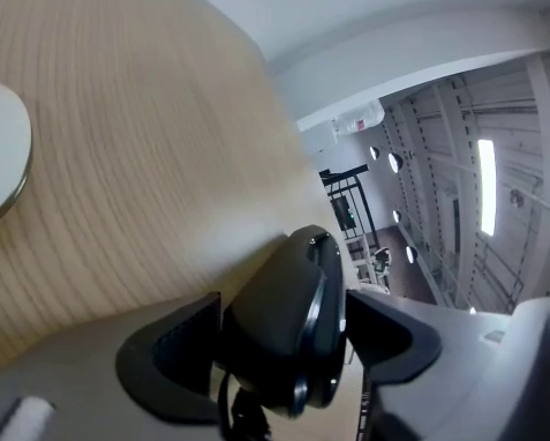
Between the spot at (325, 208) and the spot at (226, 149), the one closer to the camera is the spot at (226, 149).
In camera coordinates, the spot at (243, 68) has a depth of 9.0 inches.
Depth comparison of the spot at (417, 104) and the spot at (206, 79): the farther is the spot at (417, 104).
